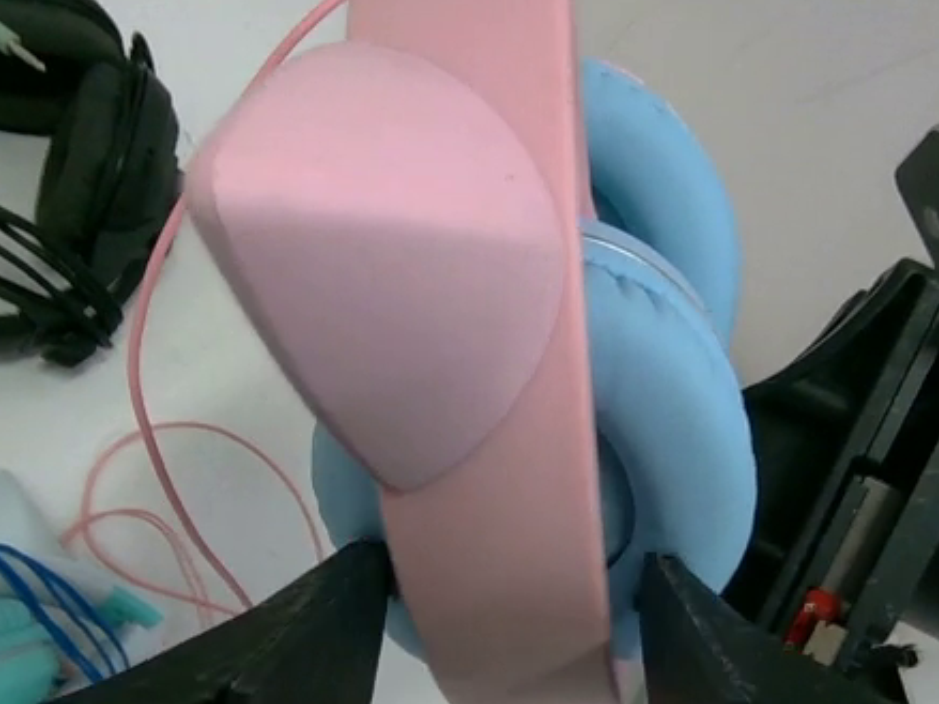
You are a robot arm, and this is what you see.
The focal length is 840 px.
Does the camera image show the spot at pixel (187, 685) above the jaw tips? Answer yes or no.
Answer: No.
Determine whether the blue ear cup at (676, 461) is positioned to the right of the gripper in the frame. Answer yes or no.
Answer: Yes
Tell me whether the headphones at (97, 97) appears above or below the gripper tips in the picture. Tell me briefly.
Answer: The headphones at (97, 97) appears above the gripper tips in the picture.
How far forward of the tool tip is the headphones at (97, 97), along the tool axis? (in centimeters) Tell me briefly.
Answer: Still 26 cm.
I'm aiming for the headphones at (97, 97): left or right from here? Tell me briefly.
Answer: For the headphones at (97, 97), it's left.
